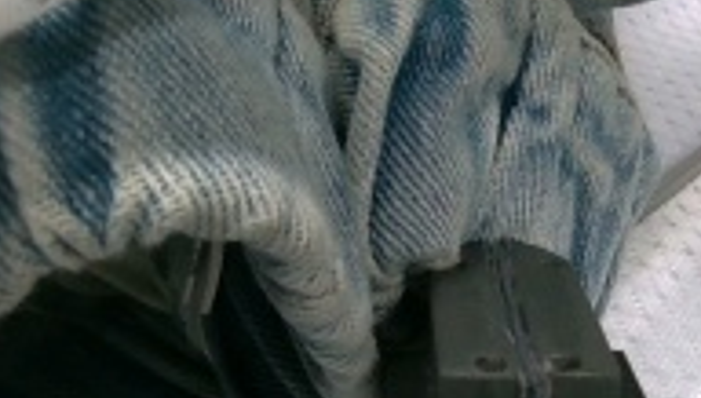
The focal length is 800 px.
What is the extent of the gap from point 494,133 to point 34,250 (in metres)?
0.054

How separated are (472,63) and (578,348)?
3.4 cm

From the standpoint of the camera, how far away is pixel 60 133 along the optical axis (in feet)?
0.222

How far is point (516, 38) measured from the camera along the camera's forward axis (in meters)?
0.097

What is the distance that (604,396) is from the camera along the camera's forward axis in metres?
0.076

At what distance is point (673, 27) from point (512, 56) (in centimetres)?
12.0

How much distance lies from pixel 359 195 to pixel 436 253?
0.013 metres

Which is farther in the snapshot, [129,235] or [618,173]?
[618,173]

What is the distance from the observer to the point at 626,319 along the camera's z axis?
15.4cm

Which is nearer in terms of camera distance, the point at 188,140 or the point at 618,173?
the point at 188,140

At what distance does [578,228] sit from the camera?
0.379 ft

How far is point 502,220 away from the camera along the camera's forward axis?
4.03 inches

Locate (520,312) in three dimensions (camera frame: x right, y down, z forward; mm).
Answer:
(19, 13, 87)

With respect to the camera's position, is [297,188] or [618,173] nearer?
[297,188]

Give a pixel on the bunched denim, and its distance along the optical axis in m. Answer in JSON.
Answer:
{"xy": [188, 191], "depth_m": 0.067}

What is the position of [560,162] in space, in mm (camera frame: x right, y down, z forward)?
(28, -5, 104)

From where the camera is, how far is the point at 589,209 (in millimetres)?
114

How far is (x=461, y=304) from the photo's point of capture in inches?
3.49
